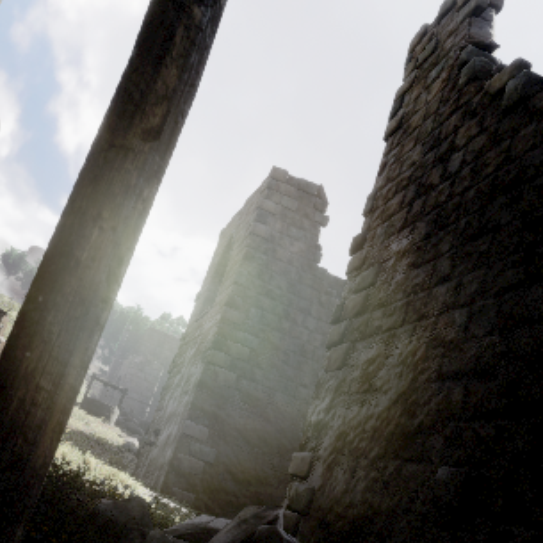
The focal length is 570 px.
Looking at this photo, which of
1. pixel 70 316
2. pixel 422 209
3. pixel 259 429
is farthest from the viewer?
pixel 259 429

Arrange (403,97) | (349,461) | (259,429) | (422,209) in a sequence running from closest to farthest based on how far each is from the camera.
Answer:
1. (349,461)
2. (422,209)
3. (403,97)
4. (259,429)

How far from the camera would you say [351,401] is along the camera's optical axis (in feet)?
25.7

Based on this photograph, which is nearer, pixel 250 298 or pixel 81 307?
pixel 81 307

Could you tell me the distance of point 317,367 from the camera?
55.7ft

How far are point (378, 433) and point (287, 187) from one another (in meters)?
12.2

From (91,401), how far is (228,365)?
1482cm

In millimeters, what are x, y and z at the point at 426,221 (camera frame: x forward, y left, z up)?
(8047, -1995, 651)

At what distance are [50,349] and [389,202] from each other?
25.4 ft

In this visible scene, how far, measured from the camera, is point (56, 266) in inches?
106

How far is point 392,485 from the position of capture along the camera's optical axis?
615 centimetres

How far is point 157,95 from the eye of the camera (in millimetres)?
2974

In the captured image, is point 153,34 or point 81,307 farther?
point 153,34

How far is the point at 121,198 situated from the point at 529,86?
5836 millimetres

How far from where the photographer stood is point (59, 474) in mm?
5202

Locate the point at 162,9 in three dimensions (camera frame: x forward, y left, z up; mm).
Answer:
(3109, 609, 1431)

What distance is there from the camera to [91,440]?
2134cm

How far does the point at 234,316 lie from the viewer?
53.9 feet

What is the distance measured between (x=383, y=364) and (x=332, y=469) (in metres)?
1.52

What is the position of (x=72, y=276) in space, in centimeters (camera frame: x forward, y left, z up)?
(266, 98, -3)

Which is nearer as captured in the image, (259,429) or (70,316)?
(70,316)

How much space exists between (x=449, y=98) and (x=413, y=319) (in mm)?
3752

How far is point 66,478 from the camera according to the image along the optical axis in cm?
522
